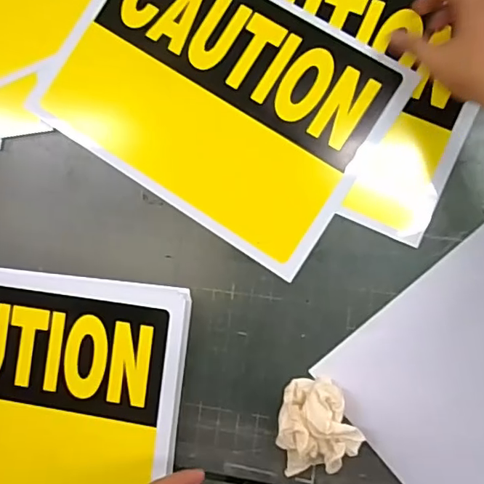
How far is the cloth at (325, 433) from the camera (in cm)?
47.6
